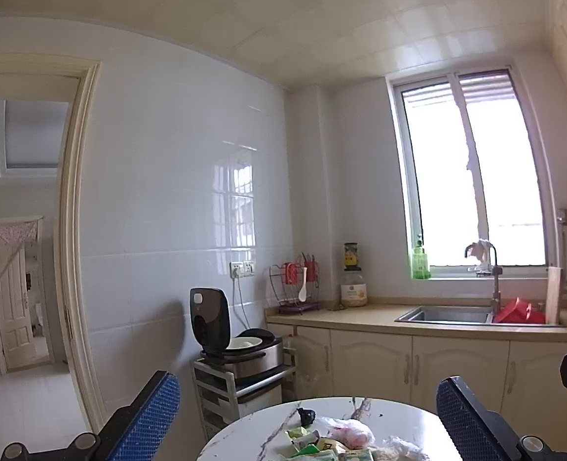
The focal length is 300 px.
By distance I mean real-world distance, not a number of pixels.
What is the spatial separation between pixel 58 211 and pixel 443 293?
1.993 metres

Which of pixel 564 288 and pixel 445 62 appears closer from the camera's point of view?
pixel 564 288

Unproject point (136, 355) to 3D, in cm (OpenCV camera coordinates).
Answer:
(-62.5, 48.9, 111.7)

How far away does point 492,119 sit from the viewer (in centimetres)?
154.0

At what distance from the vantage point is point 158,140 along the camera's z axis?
1.382m

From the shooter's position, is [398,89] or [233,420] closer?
[233,420]

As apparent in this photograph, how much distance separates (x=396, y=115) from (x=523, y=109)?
86.4 cm

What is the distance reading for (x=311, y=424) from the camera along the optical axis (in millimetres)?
611

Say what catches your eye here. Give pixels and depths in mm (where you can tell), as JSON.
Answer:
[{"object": "doorway", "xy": [10, 250]}, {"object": "red basin", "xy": [517, 313], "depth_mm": 1023}, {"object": "rice cooker", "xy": [237, 342]}, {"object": "sink", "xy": [445, 314]}, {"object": "pink plastic bag", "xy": [352, 433], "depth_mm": 508}]

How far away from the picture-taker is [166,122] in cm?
143.1

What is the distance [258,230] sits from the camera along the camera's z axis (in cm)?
179.0

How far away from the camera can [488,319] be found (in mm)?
1175

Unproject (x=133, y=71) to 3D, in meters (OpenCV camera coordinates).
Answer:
(-0.764, -0.848, 1.311)

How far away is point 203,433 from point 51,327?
271.2cm

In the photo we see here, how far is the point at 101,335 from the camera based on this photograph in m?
1.030

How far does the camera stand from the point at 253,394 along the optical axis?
1.192 metres

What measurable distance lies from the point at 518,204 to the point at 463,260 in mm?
501

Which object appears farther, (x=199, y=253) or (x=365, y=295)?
(x=365, y=295)
